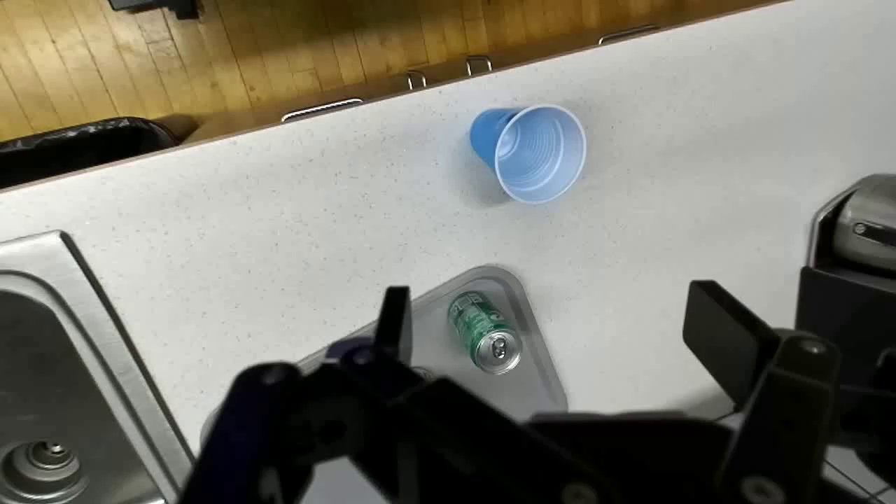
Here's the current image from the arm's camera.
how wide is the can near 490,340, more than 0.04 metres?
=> Yes.
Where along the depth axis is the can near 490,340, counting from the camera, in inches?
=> 20.9 inches.
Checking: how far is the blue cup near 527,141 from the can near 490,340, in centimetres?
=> 21.6 centimetres.
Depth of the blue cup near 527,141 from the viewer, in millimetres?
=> 548 millimetres.
